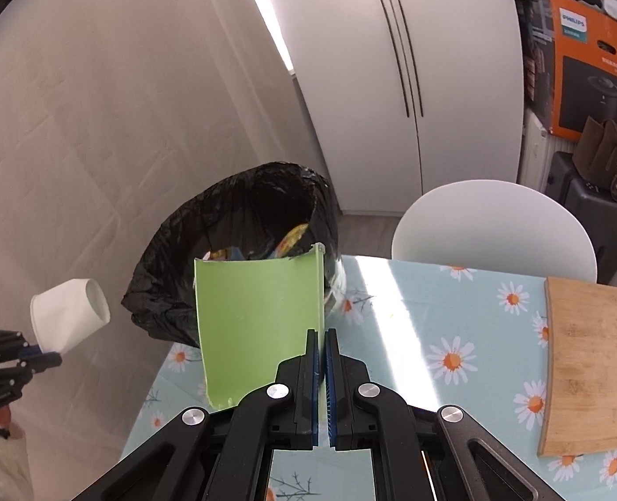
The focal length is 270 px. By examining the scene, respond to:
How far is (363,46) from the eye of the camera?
0.856 m

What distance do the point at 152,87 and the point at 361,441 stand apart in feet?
2.589

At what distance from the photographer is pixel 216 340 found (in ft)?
0.444

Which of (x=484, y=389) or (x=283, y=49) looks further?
(x=283, y=49)

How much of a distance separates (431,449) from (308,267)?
10.0 cm

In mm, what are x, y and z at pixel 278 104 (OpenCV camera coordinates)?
(-124, -611, 1009)

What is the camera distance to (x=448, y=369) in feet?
0.900

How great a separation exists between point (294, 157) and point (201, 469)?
1198 millimetres

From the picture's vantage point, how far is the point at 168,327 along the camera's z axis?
232mm

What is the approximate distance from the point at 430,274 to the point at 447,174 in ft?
3.334

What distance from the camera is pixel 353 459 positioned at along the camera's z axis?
0.779ft

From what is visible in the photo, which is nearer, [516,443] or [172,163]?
[516,443]

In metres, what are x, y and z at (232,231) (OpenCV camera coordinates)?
(-0.122, -0.032, 0.424)

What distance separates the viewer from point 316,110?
1.182 m

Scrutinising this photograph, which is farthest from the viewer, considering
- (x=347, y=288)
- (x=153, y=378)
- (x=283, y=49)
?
(x=283, y=49)

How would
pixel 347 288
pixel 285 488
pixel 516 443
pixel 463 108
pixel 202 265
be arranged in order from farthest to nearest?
pixel 463 108 → pixel 347 288 → pixel 285 488 → pixel 516 443 → pixel 202 265

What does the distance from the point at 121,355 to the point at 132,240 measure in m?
0.282

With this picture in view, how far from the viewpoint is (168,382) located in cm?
38.2

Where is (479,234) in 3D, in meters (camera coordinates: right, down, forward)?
(0.286, -0.032, 0.390)

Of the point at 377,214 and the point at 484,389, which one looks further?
the point at 377,214

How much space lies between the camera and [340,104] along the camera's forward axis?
3.667ft

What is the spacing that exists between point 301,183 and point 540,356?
0.384 meters

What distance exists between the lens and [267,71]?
907mm
